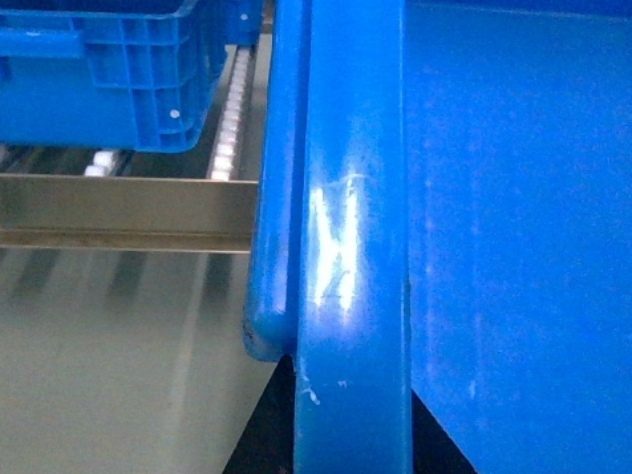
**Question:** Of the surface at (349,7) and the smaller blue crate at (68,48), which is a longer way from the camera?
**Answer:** the smaller blue crate at (68,48)

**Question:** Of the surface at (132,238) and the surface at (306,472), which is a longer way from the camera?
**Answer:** the surface at (132,238)

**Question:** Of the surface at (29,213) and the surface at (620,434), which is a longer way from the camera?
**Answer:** the surface at (29,213)

